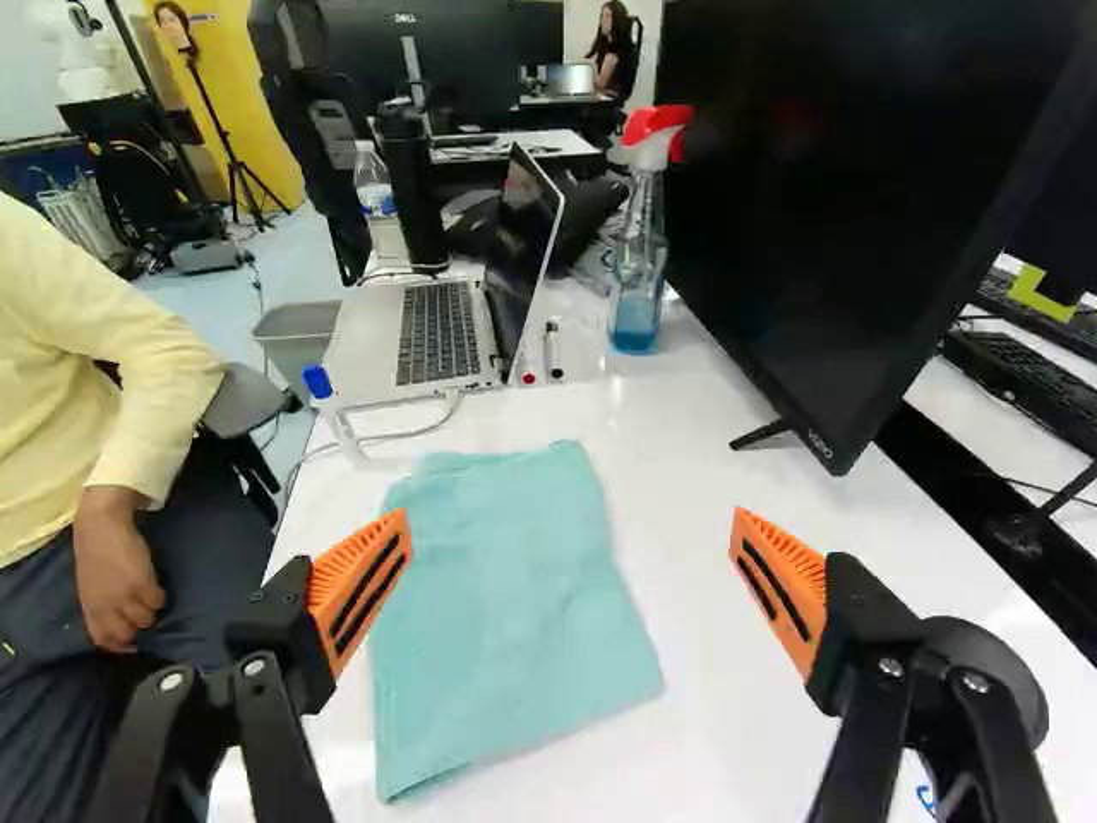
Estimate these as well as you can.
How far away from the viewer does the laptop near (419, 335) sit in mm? 564 mm.
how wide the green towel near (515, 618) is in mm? 187 mm.
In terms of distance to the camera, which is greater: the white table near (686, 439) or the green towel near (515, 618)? The white table.
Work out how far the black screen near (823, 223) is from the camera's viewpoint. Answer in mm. 319 mm.
